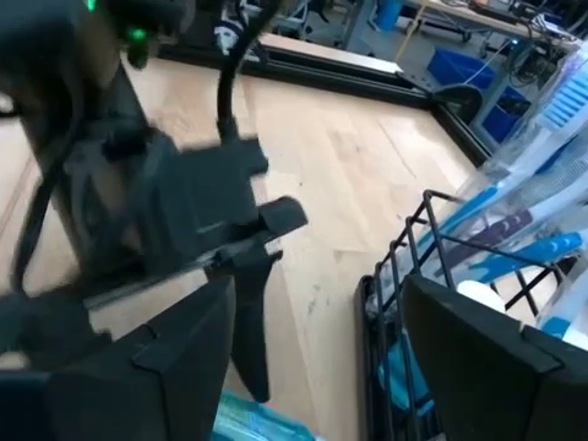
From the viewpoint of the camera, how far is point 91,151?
15.9 cm

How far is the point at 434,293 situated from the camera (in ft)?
0.301

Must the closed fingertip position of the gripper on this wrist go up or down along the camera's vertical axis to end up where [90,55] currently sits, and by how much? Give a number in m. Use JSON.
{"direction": "up", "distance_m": 0.076}

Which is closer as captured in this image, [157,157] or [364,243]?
[157,157]

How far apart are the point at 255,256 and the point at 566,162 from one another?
0.157 m

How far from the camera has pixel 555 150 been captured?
196 millimetres

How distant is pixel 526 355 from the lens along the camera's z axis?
0.208 ft

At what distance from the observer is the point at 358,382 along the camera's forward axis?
0.805 ft

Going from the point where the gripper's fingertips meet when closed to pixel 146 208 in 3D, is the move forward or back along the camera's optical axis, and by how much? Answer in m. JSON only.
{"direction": "forward", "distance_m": 0.029}

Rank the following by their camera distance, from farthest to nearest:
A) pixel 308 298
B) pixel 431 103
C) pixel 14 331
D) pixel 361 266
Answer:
pixel 431 103 → pixel 361 266 → pixel 308 298 → pixel 14 331

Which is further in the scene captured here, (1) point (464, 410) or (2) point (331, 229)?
(2) point (331, 229)

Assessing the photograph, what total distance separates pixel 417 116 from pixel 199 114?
0.339 m

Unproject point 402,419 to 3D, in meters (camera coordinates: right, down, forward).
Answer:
(0.058, 0.106, 0.211)

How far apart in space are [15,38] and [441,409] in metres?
0.145

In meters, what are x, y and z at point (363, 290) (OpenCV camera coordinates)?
(0.049, 0.050, 0.283)

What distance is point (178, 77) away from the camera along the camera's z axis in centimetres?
46.3

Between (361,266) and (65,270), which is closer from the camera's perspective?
(65,270)

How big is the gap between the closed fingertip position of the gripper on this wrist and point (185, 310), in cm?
4.1

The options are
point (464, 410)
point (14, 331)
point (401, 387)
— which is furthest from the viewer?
point (401, 387)

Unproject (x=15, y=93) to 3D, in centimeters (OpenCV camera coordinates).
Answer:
(-9.6, -4.4, 13.2)

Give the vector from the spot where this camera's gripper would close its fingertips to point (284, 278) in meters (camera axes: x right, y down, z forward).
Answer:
(-0.013, 0.023, 0.179)

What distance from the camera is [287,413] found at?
0.716 feet

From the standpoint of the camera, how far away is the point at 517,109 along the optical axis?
2.911 m

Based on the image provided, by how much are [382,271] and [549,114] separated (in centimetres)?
12.9

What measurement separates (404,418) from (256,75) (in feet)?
1.475

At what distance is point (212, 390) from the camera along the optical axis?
3.29 inches

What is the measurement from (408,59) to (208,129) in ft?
11.817
